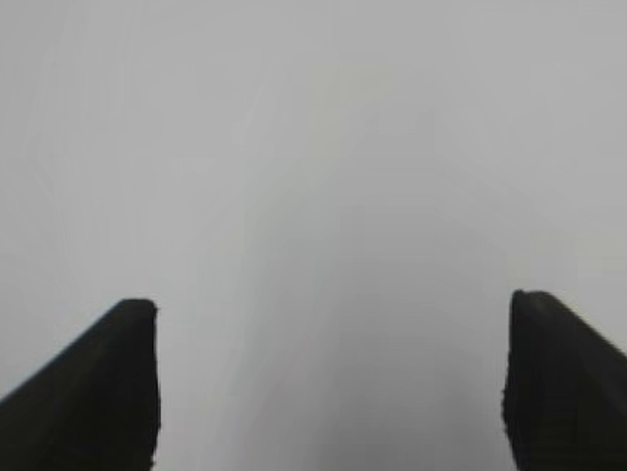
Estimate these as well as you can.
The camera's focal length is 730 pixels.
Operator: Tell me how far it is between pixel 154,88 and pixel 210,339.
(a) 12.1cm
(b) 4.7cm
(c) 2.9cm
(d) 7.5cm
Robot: a
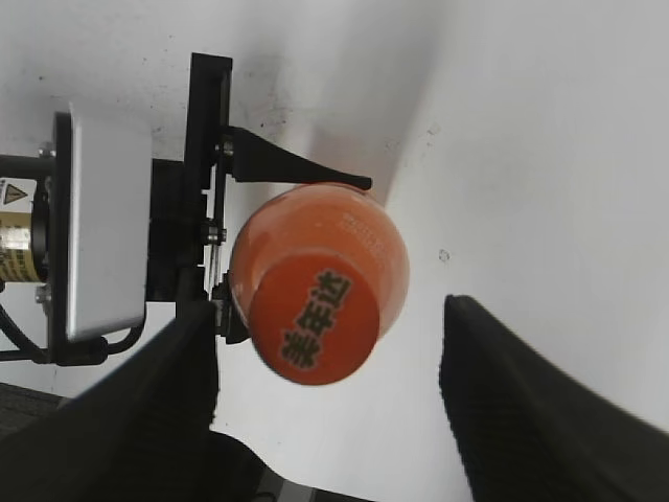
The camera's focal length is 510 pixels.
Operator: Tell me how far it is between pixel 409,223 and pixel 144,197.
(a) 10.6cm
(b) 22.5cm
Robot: b
